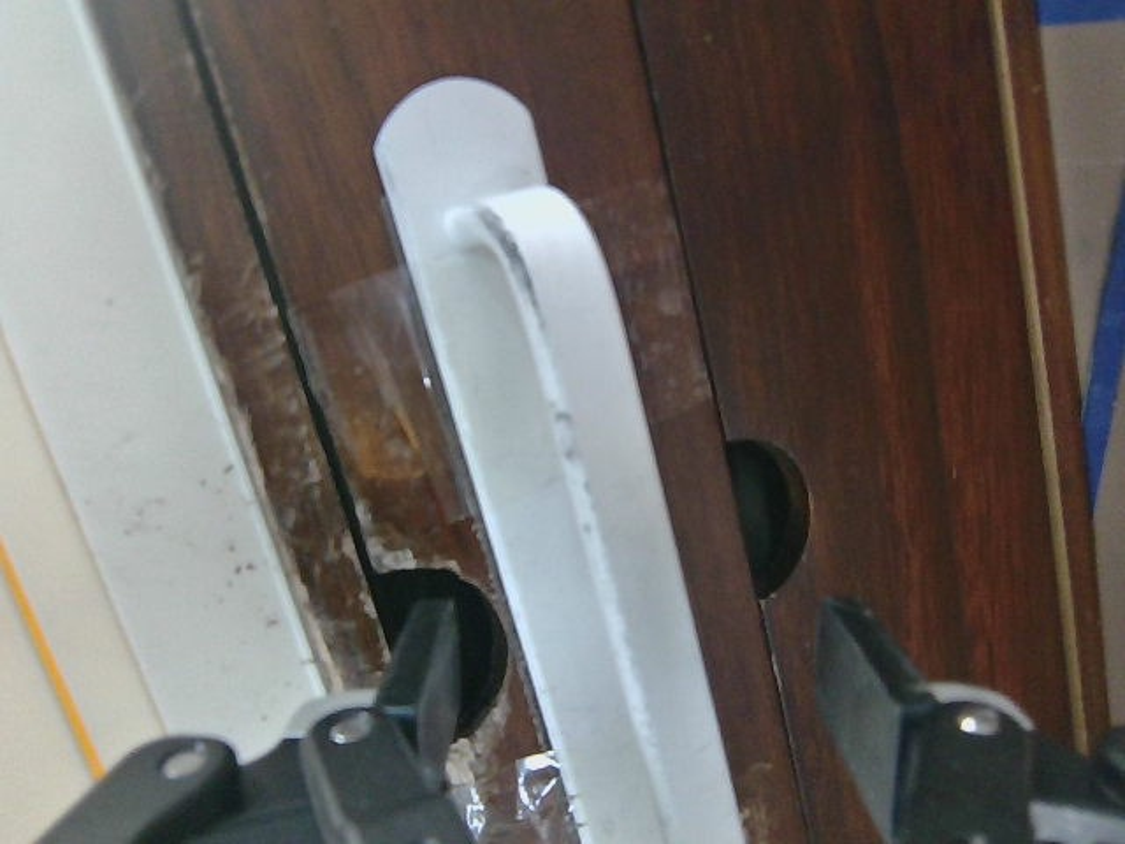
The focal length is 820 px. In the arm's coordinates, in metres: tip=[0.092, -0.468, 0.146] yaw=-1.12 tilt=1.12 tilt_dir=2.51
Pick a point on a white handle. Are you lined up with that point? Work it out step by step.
White handle: pixel (514, 285)
Where the gripper would land, going straight down: (635, 618)
Error right in the image ≈ -0.016 m
Error up in the image ≈ 0.068 m
Image right, in the arm's axes = (cos(yaw), sin(yaw)) = (cos(-1.12), sin(-1.12)) = (0.436, -0.900)
Image up, in the arm's axes = (-sin(yaw), cos(yaw)) = (0.900, 0.436)
Move = error right × image right + error up × image up = -0.016 × (0.436, -0.900) + 0.068 × (0.900, 0.436) = (0.054, 0.044) m
New position = tip + move = (0.092, -0.468) + (0.054, 0.044) = (0.146, -0.424) m
Distance to move = √(0.054² + 0.044²) = 0.070 m
Lined up (within 0.02 m)? 0.070 ≥ 0.02, so no
